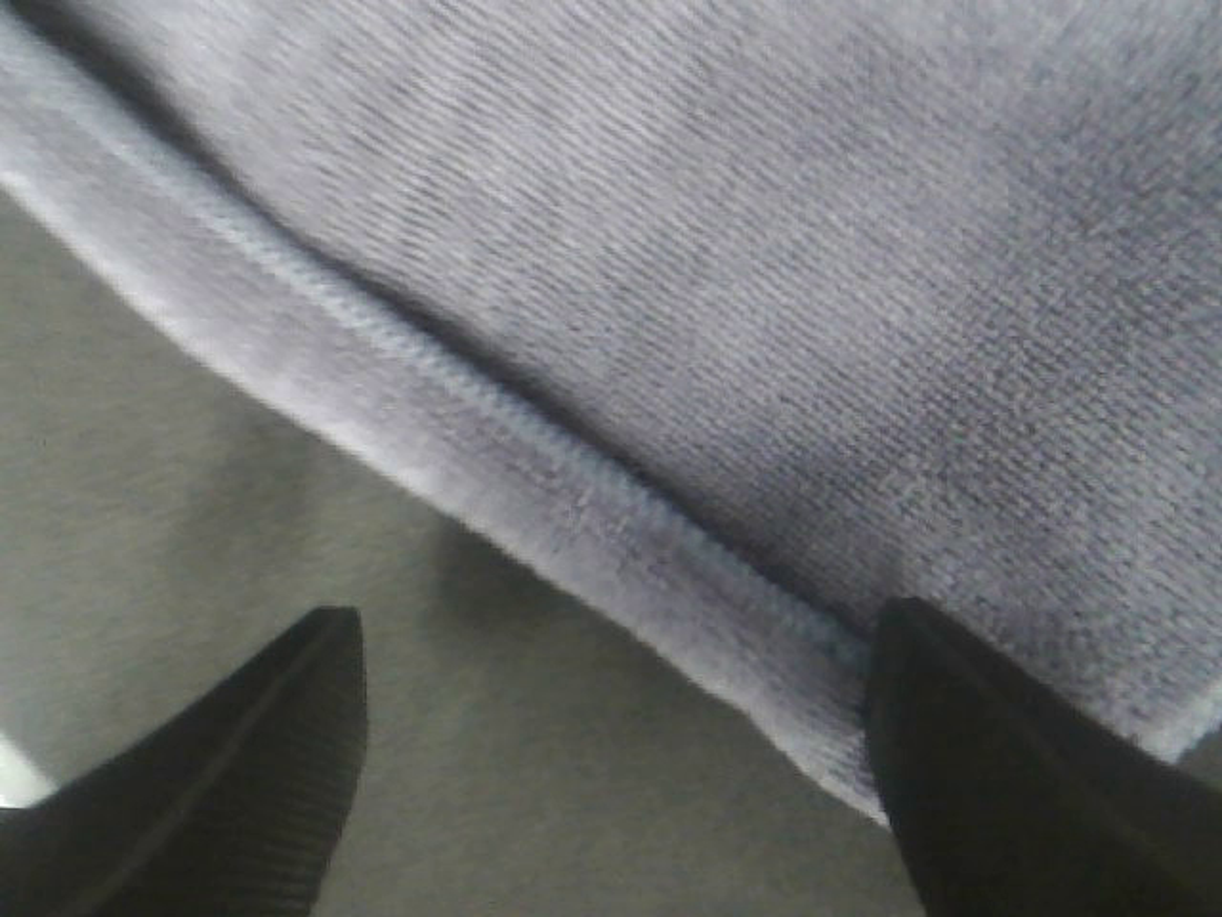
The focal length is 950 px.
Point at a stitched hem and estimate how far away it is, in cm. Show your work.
Location: (573, 457)
Edge pixels: (391, 480), (474, 368)
Apparent span = √((474 - 391)² + (480 - 368)²) = 139 px
Actual span ≈ 2.0 cm
Depth = focal length · actual span / apparent span = 950 · 2.0 / 139 = 13.7 cm
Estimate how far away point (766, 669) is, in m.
0.13
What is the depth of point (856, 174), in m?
0.12
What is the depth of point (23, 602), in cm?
16.0
